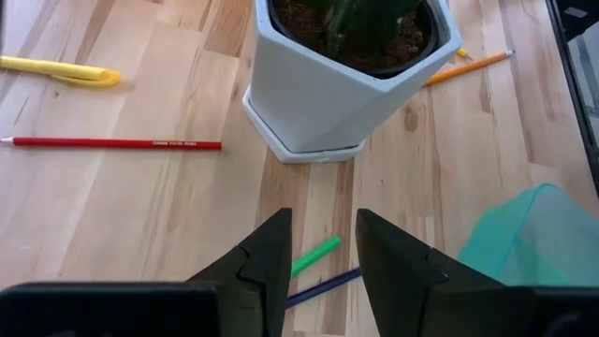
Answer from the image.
> To steer the gripper away from the dark pencil near (x=323, y=285), which vertical direction in the image is correct?
up
> Will the fingertips stop short of the green pen near (x=314, y=255) if the gripper is pushed forward 20 cm?
no
> Would the fingertips overshoot the level of the dark pencil near (x=323, y=285) were the gripper moved 8 cm forward along its axis?
no
